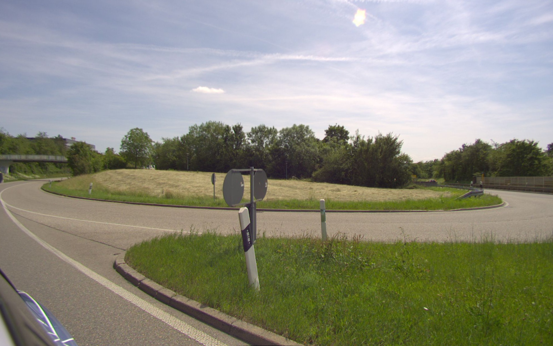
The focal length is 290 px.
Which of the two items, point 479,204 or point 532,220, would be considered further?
point 479,204

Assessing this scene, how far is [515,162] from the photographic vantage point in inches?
2017

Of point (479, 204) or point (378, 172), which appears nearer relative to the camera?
point (479, 204)

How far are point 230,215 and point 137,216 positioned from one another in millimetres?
3519

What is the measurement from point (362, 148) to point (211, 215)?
3349 centimetres

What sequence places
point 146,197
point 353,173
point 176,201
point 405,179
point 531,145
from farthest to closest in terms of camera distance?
1. point 531,145
2. point 353,173
3. point 405,179
4. point 146,197
5. point 176,201

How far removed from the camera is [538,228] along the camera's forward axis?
29.2 feet

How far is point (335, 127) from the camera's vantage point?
68430 mm

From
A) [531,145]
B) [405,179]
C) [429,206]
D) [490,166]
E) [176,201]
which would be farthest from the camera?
[490,166]

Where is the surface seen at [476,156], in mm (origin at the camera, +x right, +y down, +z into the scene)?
(44566, -3205, 62572)

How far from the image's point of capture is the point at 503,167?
52.0 meters

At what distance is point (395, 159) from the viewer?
131 feet

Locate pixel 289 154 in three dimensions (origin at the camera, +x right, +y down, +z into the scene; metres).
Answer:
(3.25, -3.19, 53.38)

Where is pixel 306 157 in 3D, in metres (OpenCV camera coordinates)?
(5.84, -2.36, 48.56)

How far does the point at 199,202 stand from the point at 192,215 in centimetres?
335

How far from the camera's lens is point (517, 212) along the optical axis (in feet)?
44.3

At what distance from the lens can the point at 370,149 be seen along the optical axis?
1585 inches

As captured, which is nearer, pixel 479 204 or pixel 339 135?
pixel 479 204

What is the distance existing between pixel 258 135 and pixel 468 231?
51.9m

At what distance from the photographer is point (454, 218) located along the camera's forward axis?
35.8 ft

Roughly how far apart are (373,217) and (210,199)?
9.13 m

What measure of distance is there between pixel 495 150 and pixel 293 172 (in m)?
42.6

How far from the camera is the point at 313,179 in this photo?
44.9m
